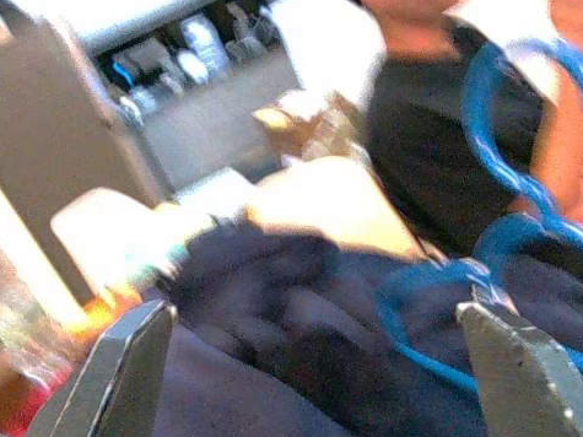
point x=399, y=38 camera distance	82.3 centimetres
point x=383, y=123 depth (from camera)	82.4 centimetres
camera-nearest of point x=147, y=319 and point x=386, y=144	point x=147, y=319
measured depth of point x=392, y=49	83.9 centimetres
